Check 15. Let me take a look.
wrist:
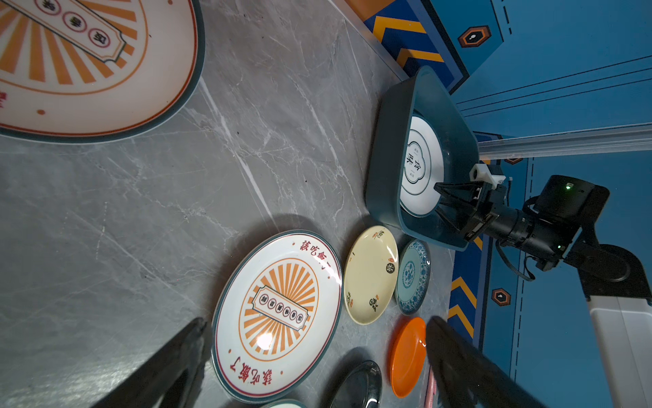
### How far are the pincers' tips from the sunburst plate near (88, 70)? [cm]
The straight-line distance between the gripper tips and the sunburst plate near (88, 70) is 22.0 cm.

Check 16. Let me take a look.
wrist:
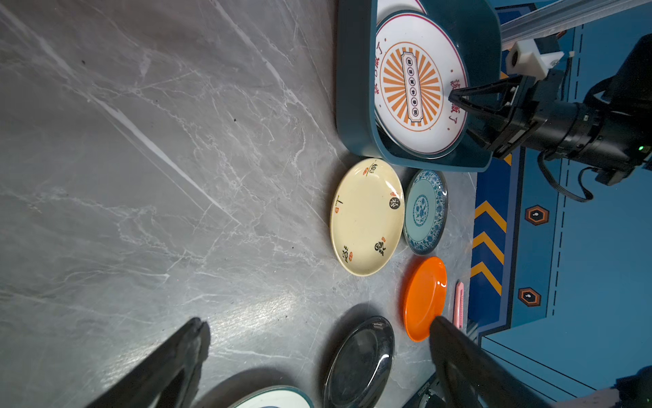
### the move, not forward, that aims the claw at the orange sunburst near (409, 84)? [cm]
Pointing the fingers straight at the orange sunburst near (409, 84) calls for a shift of 13.4 cm right and 8.0 cm up.

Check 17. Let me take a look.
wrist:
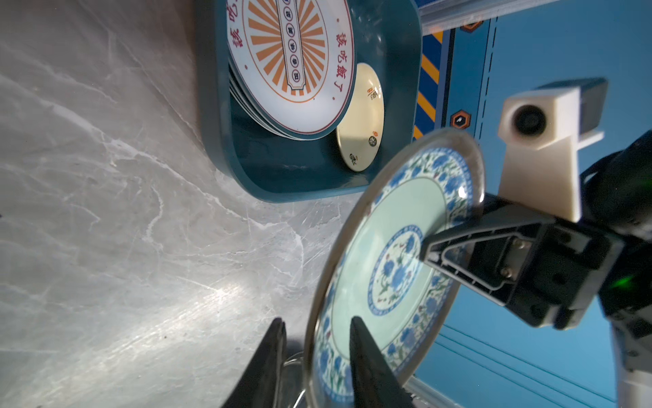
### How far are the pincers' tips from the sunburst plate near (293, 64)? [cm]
The separation between the fingertips and the sunburst plate near (293, 64) measures 23.1 cm.

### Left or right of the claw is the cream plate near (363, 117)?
Aligning the TCP with the cream plate near (363, 117) requires a shift to the right.

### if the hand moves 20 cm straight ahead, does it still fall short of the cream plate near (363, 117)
Yes

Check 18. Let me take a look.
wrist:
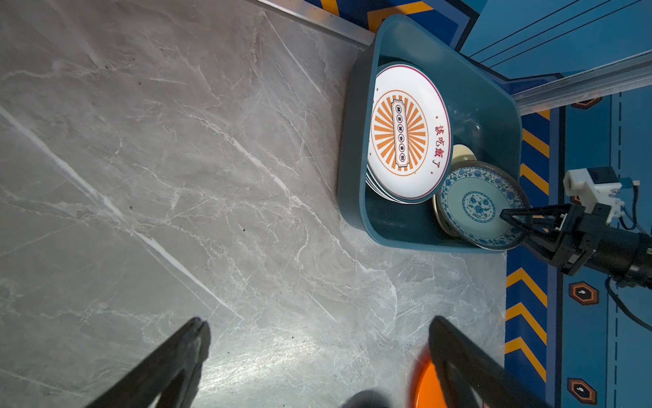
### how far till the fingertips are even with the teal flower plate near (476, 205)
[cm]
The approach depth from the fingertips to the teal flower plate near (476, 205) is about 28.1 cm.

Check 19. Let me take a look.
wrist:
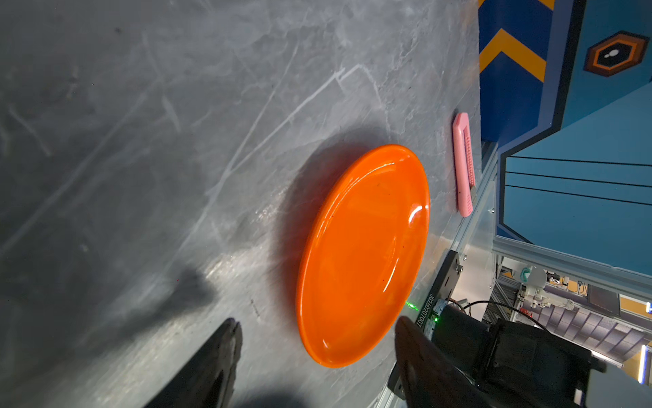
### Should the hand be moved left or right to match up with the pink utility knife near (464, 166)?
Relative to the end effector, the pink utility knife near (464, 166) falls on the right.

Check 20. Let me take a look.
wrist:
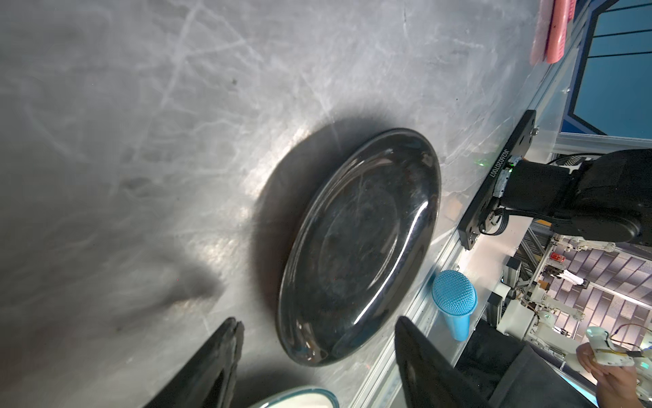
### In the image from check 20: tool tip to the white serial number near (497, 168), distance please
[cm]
From the fingertips, the distance to the white serial number near (497, 168) comes to 33.2 cm.

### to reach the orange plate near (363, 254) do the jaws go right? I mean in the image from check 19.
Yes

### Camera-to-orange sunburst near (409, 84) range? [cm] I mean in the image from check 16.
The orange sunburst near (409, 84) appears at a camera distance of 32.1 cm.

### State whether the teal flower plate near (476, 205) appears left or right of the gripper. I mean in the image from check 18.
The lateral correction needed for the teal flower plate near (476, 205) is to the right.

